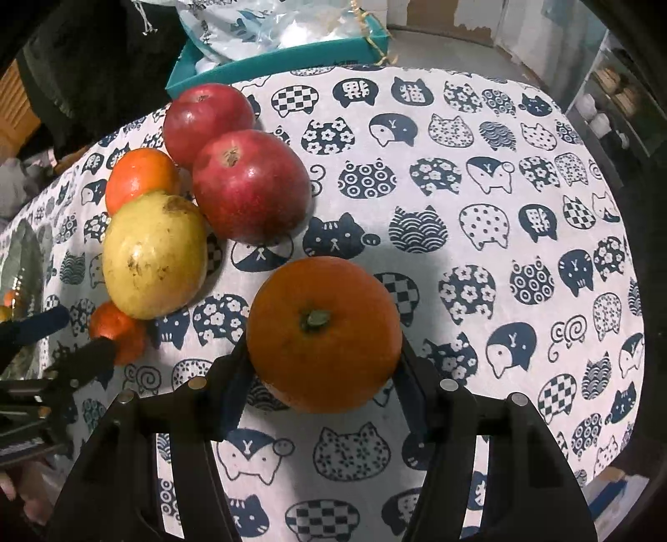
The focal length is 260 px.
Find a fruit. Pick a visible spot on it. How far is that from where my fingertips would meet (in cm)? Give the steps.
Where the fingertips would meet: at (324, 340), depth ~ 12.9 cm
Fruit: at (323, 330), depth ~ 7.9 cm
Ahead = object depth - fingertip depth = 7.9 - 12.9 = -5.0 cm
Right of the fingertips ~ -0.1 cm
Down from the fingertips ~ -1.8 cm
Distance = sqrt(ahead**2 + right**2 + down**2) = sqrt((-5.0)**2 + (-0.1)**2 + (-1.8)**2) = 5.3 cm
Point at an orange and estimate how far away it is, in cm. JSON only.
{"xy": [144, 170], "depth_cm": 13.3}
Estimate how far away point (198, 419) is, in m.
0.059
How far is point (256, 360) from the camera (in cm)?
8.8
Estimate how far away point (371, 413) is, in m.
0.125
